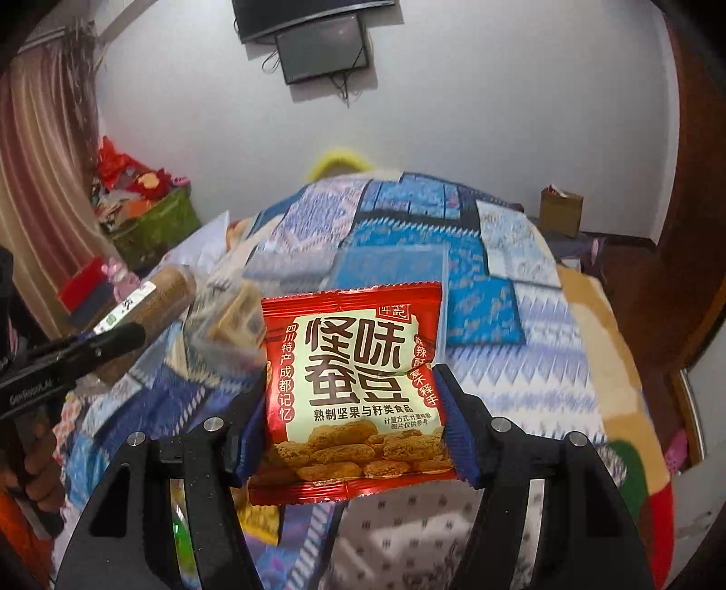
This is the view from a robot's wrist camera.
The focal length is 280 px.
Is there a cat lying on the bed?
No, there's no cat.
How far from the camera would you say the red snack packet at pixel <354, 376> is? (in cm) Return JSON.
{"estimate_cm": 9.8}
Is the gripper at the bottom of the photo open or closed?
It is closed on a snack packet.
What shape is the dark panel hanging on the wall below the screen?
It is rectangular.
